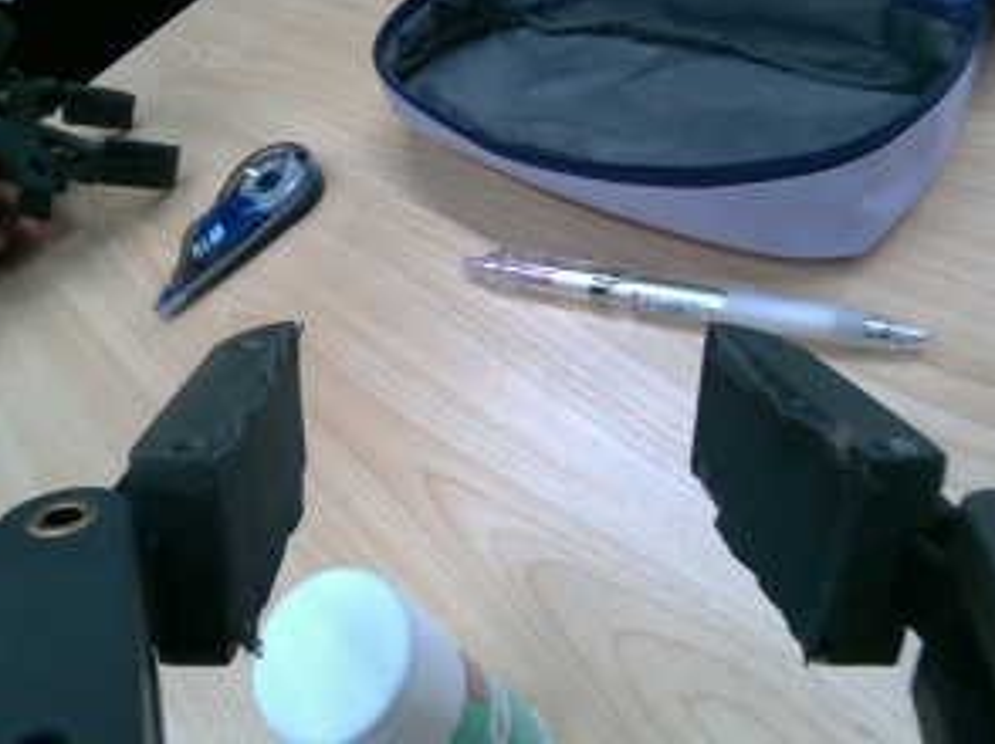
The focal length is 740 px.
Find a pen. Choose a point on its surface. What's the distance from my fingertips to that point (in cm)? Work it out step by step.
Where the fingertips would meet: pixel (500, 380), depth ~ 11.2 cm
Pen: pixel (841, 326), depth ~ 20.8 cm
Forward = object depth - fingertip depth = 20.8 - 11.2 = 9.6 cm
Right of the fingertips ~ 10.4 cm
Down from the fingertips ~ -1.0 cm
Total distance = sqrt(forward**2 + right**2 + down**2) = sqrt(9.6**2 + 10.4**2 + (-1.0)**2) = 14.2 cm
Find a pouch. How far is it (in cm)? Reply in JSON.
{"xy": [709, 79], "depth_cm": 28.7}
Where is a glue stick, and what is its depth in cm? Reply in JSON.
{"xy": [367, 678], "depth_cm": 10.3}
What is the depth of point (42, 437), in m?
0.311
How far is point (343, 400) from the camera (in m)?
0.265
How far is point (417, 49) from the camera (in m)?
0.337
